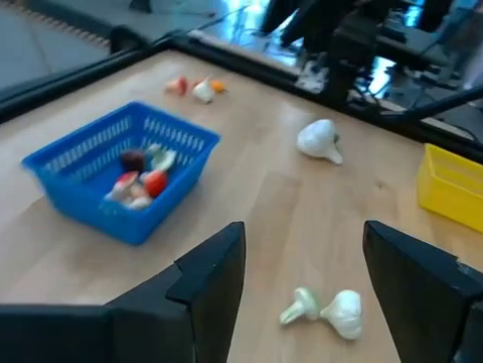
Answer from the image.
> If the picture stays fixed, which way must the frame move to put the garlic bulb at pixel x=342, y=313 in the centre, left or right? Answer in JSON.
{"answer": "right"}
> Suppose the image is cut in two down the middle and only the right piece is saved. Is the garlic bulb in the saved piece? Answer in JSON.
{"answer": "yes"}
